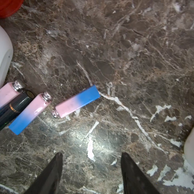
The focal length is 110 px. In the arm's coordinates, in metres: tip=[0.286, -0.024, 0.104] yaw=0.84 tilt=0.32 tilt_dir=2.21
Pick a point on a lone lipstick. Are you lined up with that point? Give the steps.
Lone lipstick: pixel (78, 100)
Going straight down, the gripper lands at: (88, 118)
Gap right in the picture ≈ -0.017 m
Gap up in the picture ≈ 0.033 m
Picture right, in the arm's axes = (cos(yaw), sin(yaw)) = (cos(0.84), sin(0.84)) = (0.667, 0.745)
Picture up, in the arm's axes = (-sin(yaw), cos(yaw)) = (-0.745, 0.667)
Move = gap right * picture right + gap up * picture up = -0.017 * (0.667, 0.745) + 0.033 * (-0.745, 0.667) = (-0.036, 0.009) m
Target = tip + move = (0.286, -0.024) + (-0.036, 0.009) = (0.250, -0.015) m
Distance to move = sqrt((-0.036)^2 + 0.009^2) = 0.037 m
Lined up (within 0.02 m)? 0.037 >= 0.02, so no
